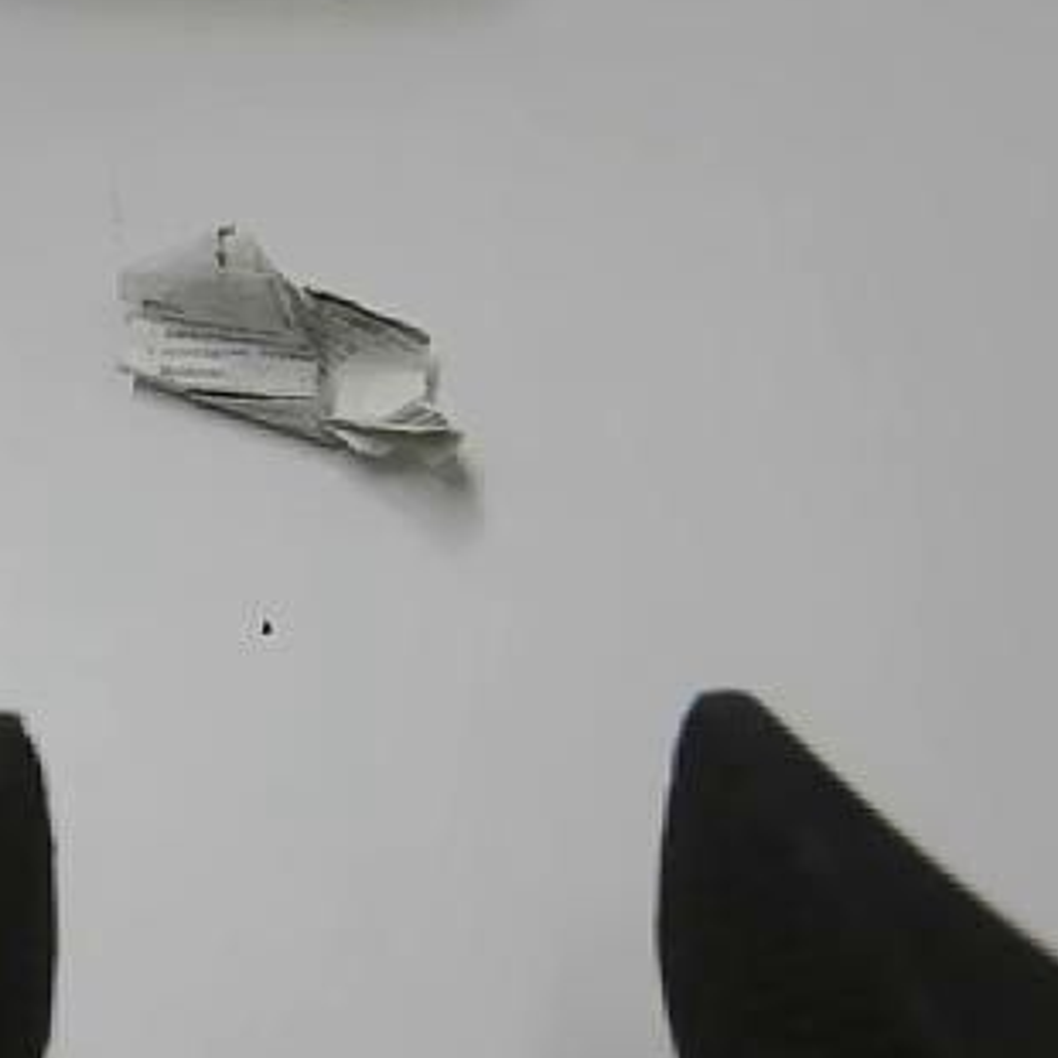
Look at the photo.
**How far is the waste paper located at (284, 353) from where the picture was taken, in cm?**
38.6 cm

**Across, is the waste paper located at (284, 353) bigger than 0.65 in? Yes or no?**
yes

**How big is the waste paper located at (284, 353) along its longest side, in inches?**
3.1 in

